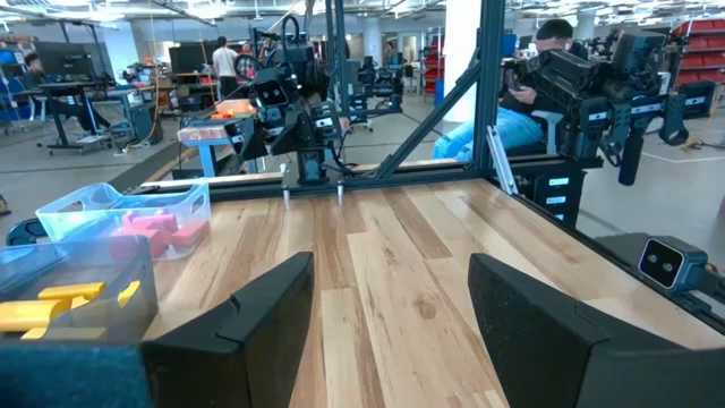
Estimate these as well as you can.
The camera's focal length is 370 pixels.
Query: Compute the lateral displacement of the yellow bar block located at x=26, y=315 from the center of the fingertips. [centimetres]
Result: Left: 34.7 centimetres.
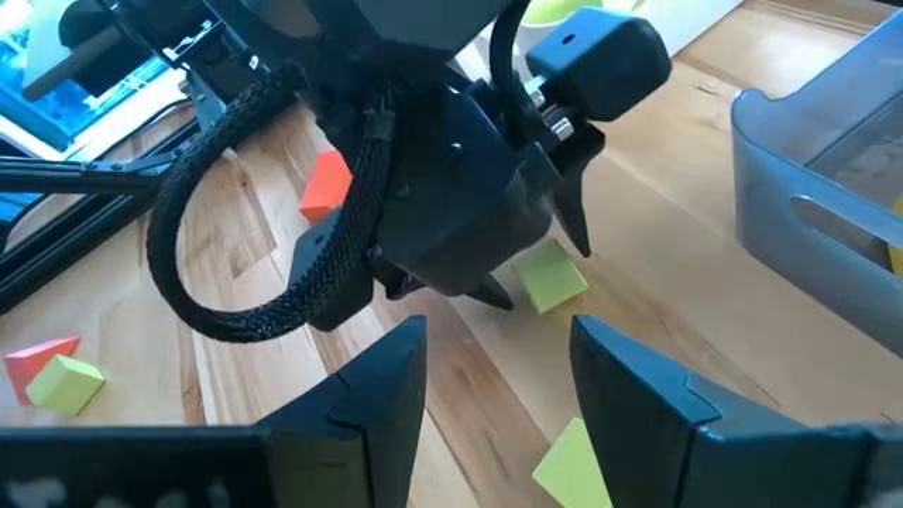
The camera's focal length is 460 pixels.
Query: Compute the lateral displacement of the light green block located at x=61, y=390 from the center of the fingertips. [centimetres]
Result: Left: 31.0 centimetres.
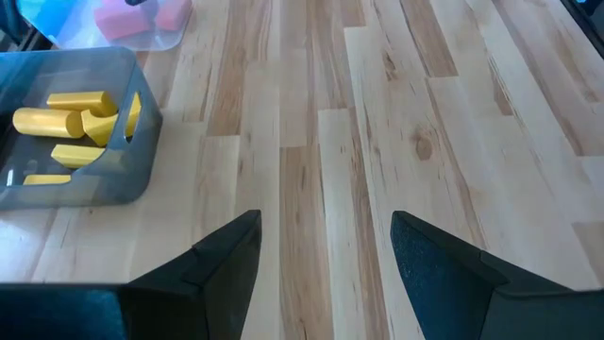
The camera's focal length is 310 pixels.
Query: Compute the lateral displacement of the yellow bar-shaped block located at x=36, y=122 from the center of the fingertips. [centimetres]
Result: Left: 29.7 centimetres.
